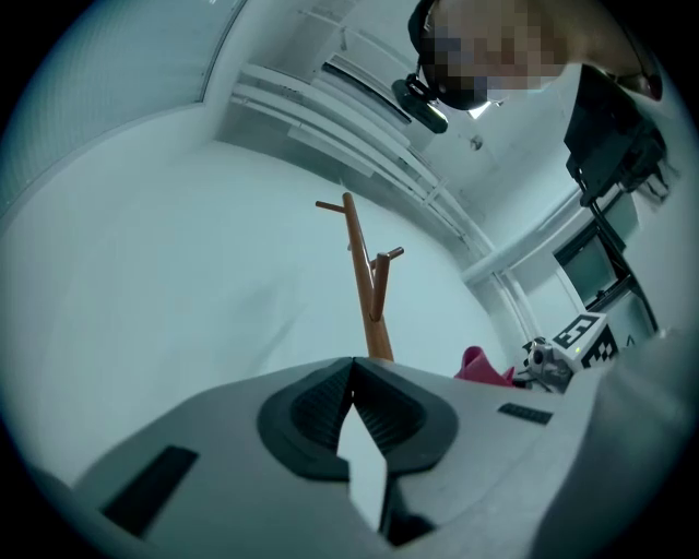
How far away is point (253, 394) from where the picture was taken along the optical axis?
0.058 meters

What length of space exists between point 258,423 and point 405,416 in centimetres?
6.0

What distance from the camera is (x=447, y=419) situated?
0.043 meters

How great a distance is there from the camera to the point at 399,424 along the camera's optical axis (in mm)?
62

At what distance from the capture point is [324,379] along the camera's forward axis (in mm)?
78

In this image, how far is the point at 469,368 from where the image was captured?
125 mm

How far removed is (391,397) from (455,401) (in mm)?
30

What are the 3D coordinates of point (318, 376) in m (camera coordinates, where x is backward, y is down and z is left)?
(-0.081, 0.052, 0.016)

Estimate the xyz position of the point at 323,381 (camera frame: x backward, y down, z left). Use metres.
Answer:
(-0.076, 0.052, 0.012)

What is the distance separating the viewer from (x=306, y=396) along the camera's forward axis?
6.5cm

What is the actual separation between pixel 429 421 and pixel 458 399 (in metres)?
0.023

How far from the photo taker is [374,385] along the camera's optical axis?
3.29 inches

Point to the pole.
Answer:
(368, 296)

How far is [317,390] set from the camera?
0.072 meters

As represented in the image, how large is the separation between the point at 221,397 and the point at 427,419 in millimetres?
82
